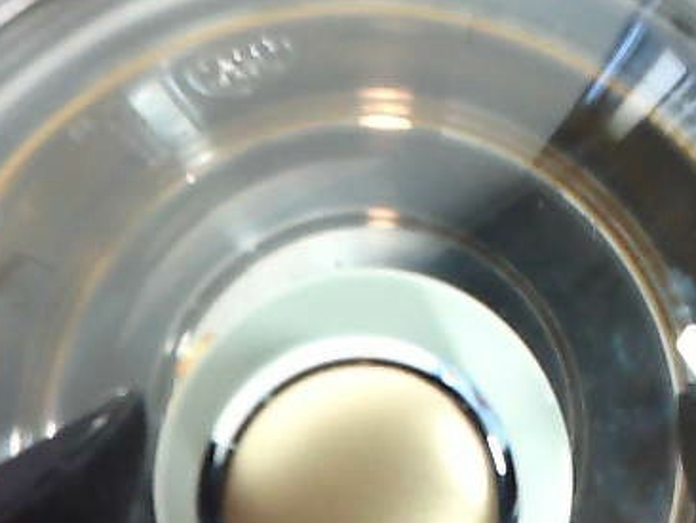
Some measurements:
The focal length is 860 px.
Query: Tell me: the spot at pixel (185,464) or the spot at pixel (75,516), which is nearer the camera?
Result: spot at pixel (75,516)
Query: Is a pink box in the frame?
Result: no
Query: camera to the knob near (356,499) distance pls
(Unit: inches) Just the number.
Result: 5.0
